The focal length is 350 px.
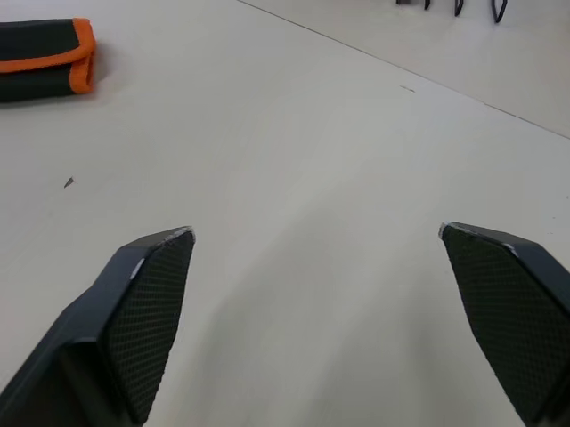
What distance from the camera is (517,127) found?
0.21 meters

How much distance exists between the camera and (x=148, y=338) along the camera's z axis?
6.9 centimetres

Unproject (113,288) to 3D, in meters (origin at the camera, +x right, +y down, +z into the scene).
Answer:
(-0.030, 0.014, 0.062)

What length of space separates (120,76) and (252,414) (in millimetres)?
212

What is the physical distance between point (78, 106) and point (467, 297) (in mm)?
225

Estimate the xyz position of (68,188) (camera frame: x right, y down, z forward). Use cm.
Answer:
(-10.5, -1.1, 16.9)

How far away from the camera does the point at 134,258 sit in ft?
0.23

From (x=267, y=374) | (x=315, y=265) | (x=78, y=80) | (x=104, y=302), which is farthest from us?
(x=78, y=80)

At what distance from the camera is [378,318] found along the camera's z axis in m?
0.13

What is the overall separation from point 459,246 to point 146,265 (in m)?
0.08

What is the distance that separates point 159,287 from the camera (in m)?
0.07

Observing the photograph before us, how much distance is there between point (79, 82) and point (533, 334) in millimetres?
250

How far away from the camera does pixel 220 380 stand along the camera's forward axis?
0.372ft

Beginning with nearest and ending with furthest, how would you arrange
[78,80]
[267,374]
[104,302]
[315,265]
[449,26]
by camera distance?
[104,302], [267,374], [315,265], [78,80], [449,26]

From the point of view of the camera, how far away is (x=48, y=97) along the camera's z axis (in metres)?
0.22

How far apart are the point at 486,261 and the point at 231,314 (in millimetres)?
87

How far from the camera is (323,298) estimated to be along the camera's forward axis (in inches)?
5.44

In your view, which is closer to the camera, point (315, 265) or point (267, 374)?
point (267, 374)

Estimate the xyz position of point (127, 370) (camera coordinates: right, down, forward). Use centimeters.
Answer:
(-2.8, 2.8, 6.1)

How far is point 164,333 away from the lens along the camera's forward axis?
7.8cm

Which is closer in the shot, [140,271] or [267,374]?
[140,271]

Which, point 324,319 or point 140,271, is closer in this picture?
point 140,271

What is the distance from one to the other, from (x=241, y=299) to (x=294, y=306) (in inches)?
0.80
